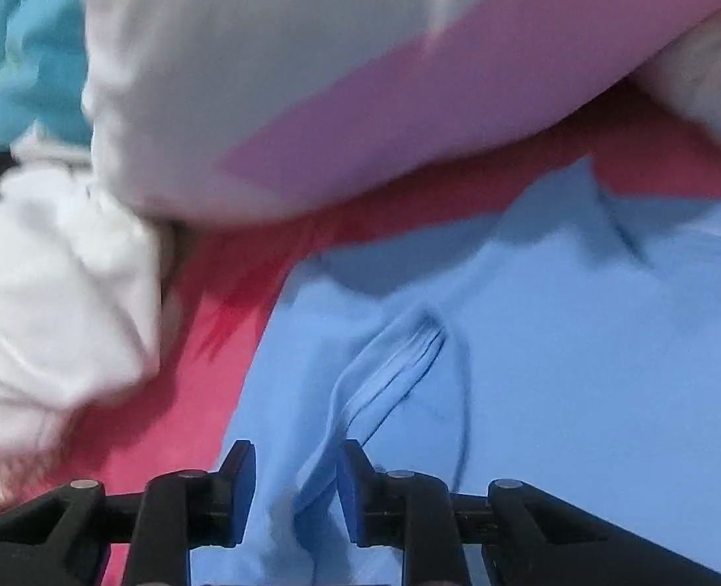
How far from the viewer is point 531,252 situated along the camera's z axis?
200 mm

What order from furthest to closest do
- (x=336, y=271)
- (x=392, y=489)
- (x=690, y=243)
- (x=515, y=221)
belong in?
(x=336, y=271) → (x=515, y=221) → (x=690, y=243) → (x=392, y=489)

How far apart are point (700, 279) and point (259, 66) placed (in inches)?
6.67

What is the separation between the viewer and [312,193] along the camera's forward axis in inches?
7.61

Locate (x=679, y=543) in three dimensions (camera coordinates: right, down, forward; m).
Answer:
(0.103, 0.073, 0.115)

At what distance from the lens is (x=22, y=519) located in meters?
0.062

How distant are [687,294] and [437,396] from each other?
0.351ft

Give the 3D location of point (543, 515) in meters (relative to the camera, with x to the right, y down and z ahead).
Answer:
(0.034, 0.039, 0.078)

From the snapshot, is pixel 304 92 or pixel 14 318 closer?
pixel 304 92

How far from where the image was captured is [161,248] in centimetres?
27.9

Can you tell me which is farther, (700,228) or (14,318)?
(14,318)

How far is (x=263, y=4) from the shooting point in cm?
10.6

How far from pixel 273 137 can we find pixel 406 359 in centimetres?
10.2

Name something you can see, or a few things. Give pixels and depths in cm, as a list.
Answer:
- shirt (566, 345): 17.3 cm
- white clothes (56, 291): 23.2 cm
- sheet (184, 397): 27.1 cm
- pillow (367, 45): 12.1 cm

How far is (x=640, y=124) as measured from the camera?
8.06 inches

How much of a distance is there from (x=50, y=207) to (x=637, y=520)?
0.348 meters

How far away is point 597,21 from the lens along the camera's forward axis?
0.114 m

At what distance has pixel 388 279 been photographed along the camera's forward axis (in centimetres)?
23.3
